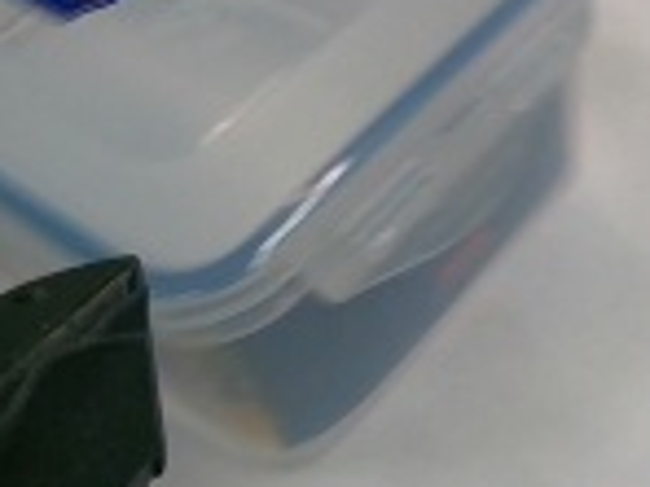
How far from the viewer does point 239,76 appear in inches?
7.15

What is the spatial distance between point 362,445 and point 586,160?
0.094m

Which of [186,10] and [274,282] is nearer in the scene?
[274,282]

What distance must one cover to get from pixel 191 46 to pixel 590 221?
102mm

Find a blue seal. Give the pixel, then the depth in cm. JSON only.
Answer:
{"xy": [138, 15], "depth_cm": 19.7}

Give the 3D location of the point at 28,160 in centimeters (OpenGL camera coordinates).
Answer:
(-4.9, 1.4, -17.8)

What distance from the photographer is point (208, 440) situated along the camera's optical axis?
21.6cm

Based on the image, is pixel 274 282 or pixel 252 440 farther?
pixel 252 440

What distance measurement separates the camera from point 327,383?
0.665ft

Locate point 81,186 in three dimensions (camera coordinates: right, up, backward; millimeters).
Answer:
(-39, 10, -172)

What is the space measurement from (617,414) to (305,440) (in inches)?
2.61

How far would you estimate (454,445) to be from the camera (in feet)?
0.655

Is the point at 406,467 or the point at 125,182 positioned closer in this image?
the point at 125,182

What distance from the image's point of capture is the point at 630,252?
0.219 metres

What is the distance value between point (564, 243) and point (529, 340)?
2.9 cm

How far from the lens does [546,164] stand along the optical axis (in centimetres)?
23.8

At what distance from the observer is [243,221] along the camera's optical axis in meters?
0.159

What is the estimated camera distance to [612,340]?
0.205 m
